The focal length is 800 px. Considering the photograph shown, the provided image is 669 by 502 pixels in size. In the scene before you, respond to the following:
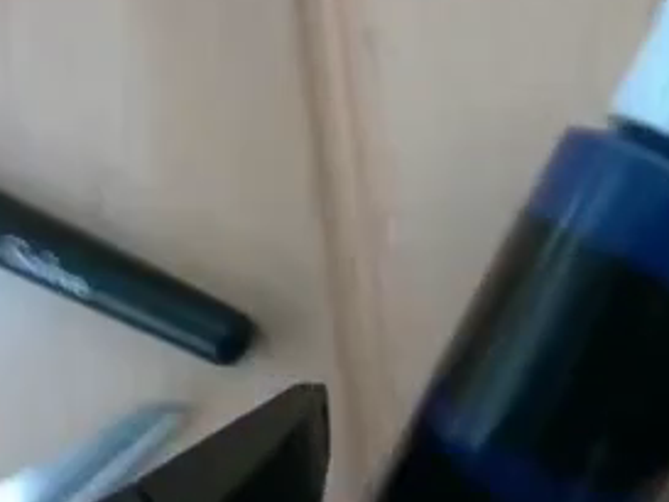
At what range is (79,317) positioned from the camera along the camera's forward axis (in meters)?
0.151

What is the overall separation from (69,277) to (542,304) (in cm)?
8.8

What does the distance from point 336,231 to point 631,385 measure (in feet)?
0.207

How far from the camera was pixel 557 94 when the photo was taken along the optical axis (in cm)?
12.2

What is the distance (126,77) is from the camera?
150mm

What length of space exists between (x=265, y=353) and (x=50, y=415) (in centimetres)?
4.4

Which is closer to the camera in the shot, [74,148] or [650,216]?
[650,216]

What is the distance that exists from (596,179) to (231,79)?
77 mm

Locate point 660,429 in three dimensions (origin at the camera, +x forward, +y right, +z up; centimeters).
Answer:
(8.5, 3.7, -2.0)

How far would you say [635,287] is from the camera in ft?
0.269

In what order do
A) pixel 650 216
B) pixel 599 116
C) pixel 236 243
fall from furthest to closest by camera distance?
pixel 236 243 → pixel 599 116 → pixel 650 216

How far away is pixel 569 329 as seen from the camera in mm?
84

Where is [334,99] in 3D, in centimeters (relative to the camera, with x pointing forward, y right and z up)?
(13.6, 0.0, 2.5)

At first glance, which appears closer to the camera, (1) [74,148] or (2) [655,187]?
(2) [655,187]

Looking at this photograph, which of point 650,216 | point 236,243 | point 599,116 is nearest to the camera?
point 650,216

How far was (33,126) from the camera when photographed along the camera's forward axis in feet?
0.516

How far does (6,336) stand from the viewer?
15.7cm

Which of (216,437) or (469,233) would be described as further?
(469,233)

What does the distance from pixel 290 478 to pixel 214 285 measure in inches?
2.32

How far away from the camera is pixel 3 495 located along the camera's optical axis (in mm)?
155

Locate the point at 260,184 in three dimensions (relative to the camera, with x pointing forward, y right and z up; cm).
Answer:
(14.0, -1.2, 1.1)

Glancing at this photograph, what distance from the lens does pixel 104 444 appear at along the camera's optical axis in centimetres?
14.8

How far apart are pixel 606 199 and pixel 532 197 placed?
0.039ft
